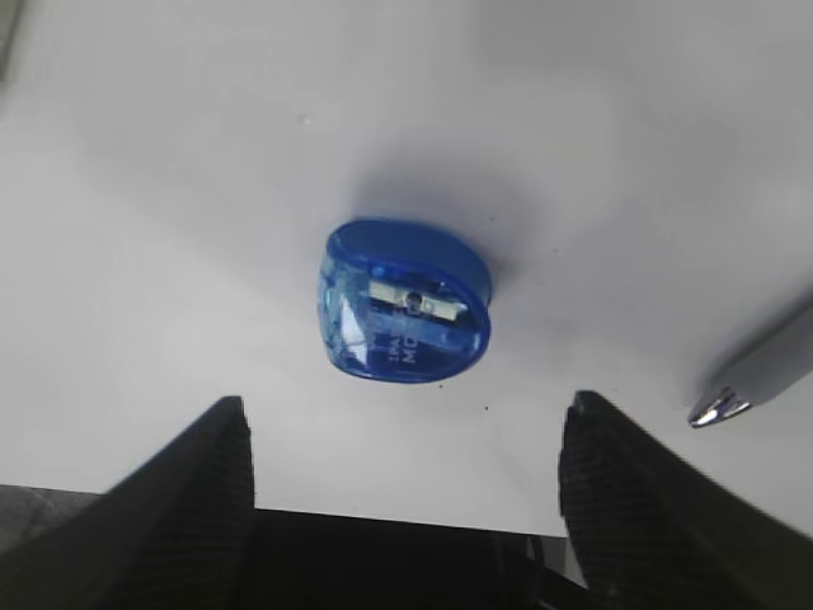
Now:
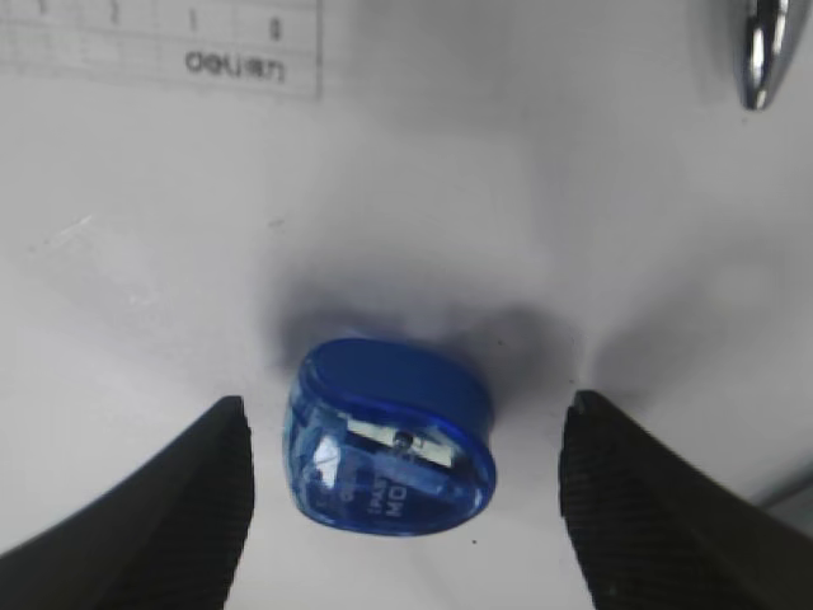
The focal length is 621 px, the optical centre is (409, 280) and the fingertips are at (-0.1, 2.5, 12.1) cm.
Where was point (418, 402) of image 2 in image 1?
[427, 262]
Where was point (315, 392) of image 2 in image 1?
[341, 257]
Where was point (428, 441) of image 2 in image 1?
[435, 299]
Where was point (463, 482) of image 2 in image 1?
[464, 331]
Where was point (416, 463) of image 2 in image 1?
[425, 319]
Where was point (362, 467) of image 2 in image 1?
[381, 322]
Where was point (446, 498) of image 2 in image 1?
[451, 347]
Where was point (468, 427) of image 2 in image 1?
[468, 286]
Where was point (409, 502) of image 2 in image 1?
[421, 350]
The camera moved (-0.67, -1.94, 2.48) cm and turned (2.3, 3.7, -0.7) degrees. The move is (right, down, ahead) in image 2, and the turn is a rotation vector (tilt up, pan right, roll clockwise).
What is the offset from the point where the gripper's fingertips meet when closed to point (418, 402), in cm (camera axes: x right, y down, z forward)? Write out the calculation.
In image 1: (427, 262)
Lens distortion: small
Corrected for the turn = (427, 262) rotated by (-2.3, -3.7, 0.7) degrees = (387, 287)
Disparity in y = 287 - 402 = -115 px
Pixels from centre = 287 - 280 = 7 px
Depth = (focal length · move down - pixels from centre · move ahead) / disparity = (621 · (-1.94) - 7 · 2.48) / (-115) = (-1204.74 - 17.36) / (-115) = -1222.1 / (-115) = 10.6 cm
Right of the camera = (x - centre x) · depth / focal length = (418 - 409) · 10.6 / 621 = 0.2 cm
Down from the camera = (y - centre y) · depth / focal length = (402 - 280) · 10.6 / 621 = 2.1 cm
From the fingertips = (right, down, depth) - fingertips = (0.2, 2.1, 10.6) - (-0.1, 2.5, 12.1) = (0.3, -0.4, -1.5) cm
Would closing now pinch that exact spot? maybe
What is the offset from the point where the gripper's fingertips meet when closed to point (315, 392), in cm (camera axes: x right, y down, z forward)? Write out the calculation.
In image 1: (341, 257)
Lens distortion: small
Corrected for the turn = (341, 257) rotated by (-2.3, -3.7, 0.7) degrees = (300, 281)
Disparity in y = 281 - 392 = -111 px
Pixels from centre = 281 - 280 = 1 px
Depth = (focal length · move down - pixels from centre · move ahead) / disparity = (621 · (-1.94) - 1 · 2.48) / (-111) = (-1204.74 - 2.48) / (-111) = -1207.22 / (-111) = 10.9 cm
Right of the camera = (x - centre x) · depth / focal length = (315 - 409) · 10.9 / 621 = -1.6 cm
Down from the camera = (y - centre y) · depth / focal length = (392 - 280) · 10.9 / 621 = 2.0 cm
From the fingertips = (right, down, depth) - fingertips = (-1.6, 2.0, 10.9) - (-0.1, 2.5, 12.1) = (-1.5, -0.5, -1.2) cm
Would closing now pinch that exact spot? maybe
